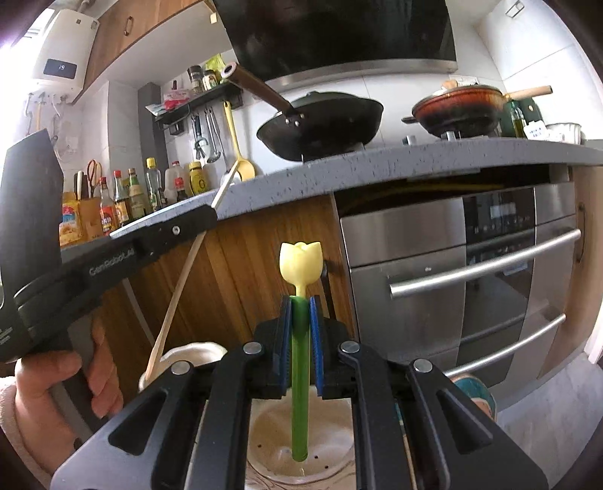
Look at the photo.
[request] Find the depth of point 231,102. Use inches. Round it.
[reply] Close to 31 in.
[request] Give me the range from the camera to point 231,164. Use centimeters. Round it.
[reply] About 87 cm from the camera.
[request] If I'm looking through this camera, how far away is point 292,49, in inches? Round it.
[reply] 25 in, roughly.
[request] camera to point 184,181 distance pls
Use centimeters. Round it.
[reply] Estimated at 83 cm.
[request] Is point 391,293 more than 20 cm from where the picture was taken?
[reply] yes
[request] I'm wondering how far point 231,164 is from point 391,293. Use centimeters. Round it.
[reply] Around 80 cm.
